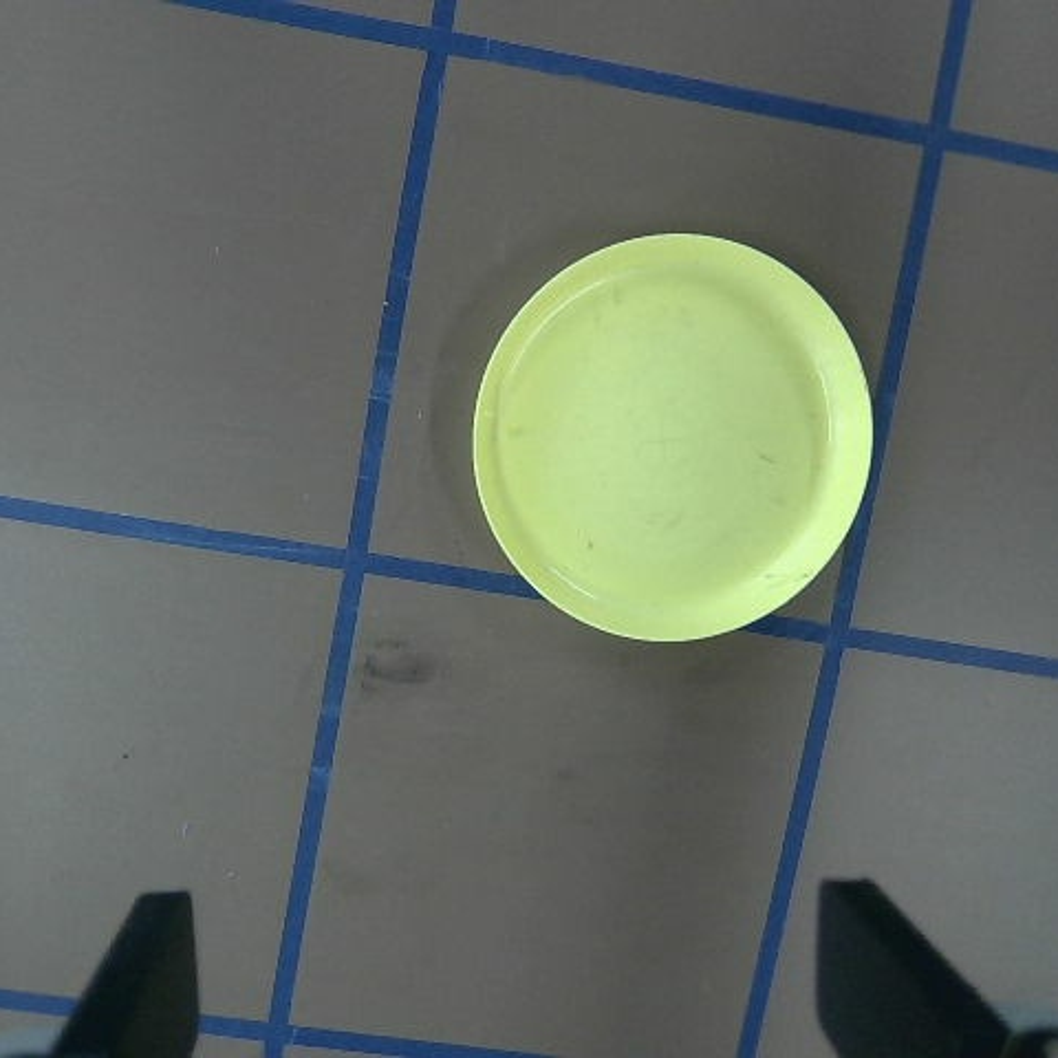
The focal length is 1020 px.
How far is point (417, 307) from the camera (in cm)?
46.6
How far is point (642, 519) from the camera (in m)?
0.480
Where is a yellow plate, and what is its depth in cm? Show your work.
Location: (673, 413)
Opposite edges: (672, 234), (672, 640)
Span in the image = 640 - 234 = 406 px
True span ~ 18.5 cm
Depth = focal length * true span / span in the image = 1020 * 18.5 / 406 = 46.5 cm
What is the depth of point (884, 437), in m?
0.486
